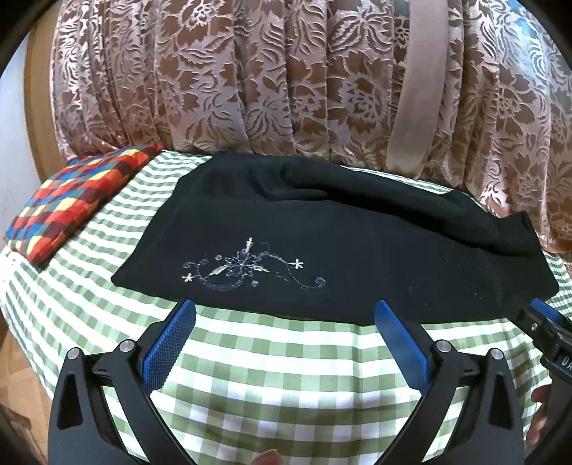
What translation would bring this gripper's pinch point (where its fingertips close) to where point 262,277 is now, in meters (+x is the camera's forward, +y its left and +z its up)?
(0.106, 0.024, -0.006)

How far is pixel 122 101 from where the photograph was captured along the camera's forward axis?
0.379 metres

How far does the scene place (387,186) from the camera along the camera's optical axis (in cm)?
29.9

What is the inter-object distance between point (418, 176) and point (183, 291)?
1.782 ft

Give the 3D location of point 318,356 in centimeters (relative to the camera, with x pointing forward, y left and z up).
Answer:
(16.9, -2.8, -9.9)

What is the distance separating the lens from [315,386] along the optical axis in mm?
148

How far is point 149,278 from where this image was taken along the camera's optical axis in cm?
22.9

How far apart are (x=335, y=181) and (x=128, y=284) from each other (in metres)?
0.320

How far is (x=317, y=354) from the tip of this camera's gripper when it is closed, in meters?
0.080

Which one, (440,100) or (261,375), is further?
(440,100)

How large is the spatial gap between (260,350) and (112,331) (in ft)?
0.535

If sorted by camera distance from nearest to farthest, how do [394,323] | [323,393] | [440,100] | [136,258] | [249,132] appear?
[394,323] < [323,393] < [136,258] < [440,100] < [249,132]

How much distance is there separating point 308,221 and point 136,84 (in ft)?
1.777

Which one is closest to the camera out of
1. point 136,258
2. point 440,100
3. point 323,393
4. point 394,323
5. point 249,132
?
point 394,323

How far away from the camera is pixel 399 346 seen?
79 millimetres

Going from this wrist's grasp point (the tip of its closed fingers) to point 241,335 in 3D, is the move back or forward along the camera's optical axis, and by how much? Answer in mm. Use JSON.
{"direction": "forward", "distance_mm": 53}

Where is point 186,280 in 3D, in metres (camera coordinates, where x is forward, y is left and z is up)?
(0.229, 0.112, -0.046)

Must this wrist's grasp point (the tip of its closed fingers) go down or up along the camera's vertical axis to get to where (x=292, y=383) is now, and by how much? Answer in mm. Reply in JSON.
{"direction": "down", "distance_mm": 80}

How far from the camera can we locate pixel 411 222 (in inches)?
12.01

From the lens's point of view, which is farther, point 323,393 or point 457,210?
point 457,210

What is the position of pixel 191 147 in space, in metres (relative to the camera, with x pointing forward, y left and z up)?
(0.489, 0.237, 0.234)

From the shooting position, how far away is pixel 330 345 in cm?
17.8

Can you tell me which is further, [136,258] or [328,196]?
[328,196]

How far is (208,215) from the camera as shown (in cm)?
31.2

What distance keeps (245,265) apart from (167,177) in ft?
1.060

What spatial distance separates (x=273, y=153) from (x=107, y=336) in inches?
18.94

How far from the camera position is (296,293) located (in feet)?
0.727
